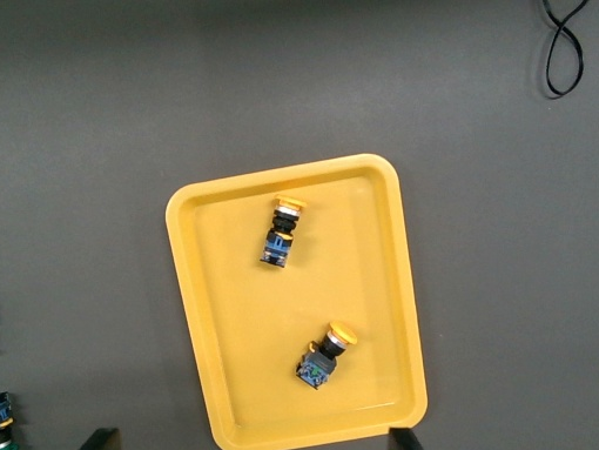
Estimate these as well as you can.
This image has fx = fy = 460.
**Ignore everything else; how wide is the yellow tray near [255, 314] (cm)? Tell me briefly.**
About 26.2 cm across.

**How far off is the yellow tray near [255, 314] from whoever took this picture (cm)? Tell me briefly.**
That's 56.0 cm.

